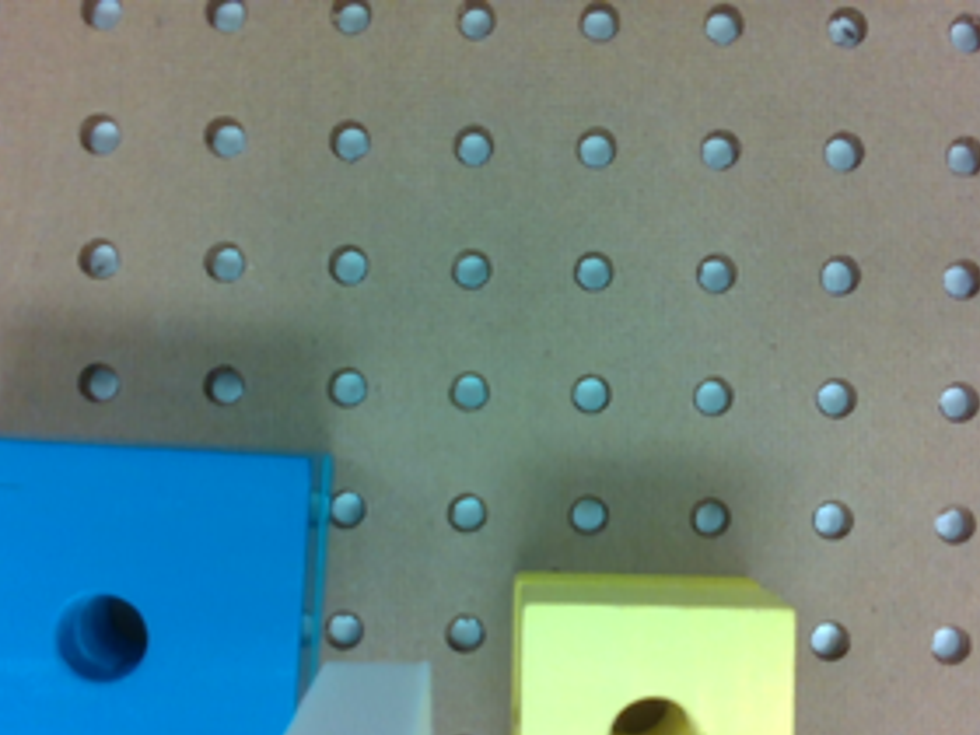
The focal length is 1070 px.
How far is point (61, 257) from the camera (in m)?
0.217
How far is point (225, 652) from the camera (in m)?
0.190
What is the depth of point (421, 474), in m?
0.219
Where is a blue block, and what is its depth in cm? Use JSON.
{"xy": [120, 596], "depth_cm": 18.9}
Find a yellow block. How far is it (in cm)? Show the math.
Location: (663, 694)
Endpoints: (512, 706), (792, 706)
Apparent size = 792 - 512 = 280 px
Real size ~ 4.9 cm
Distance from the camera = focal length * real size / apparent size = 1070 * 4.9 / 280 = 18.7 cm
